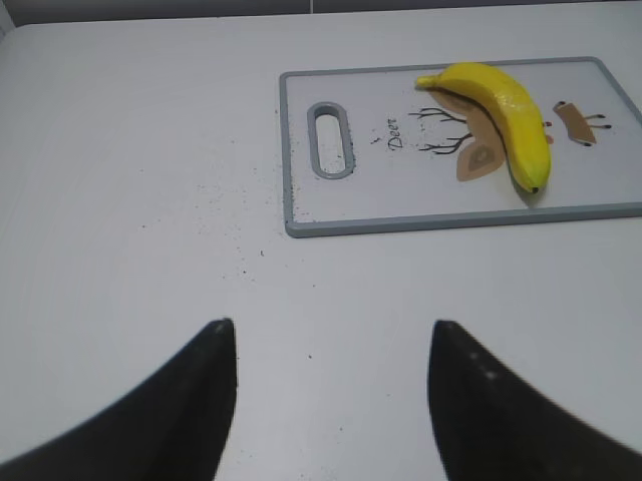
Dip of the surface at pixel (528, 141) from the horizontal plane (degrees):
11°
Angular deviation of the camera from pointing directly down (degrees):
37°
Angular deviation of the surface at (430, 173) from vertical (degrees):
90°
